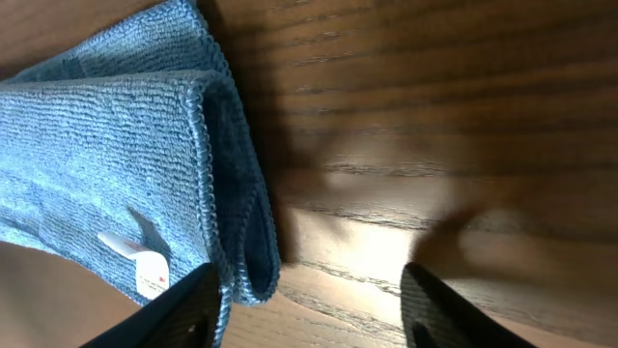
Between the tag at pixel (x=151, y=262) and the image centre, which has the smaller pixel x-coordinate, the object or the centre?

the object

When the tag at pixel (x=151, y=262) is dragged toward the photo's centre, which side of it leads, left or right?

right

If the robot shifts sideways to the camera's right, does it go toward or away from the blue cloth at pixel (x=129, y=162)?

away from

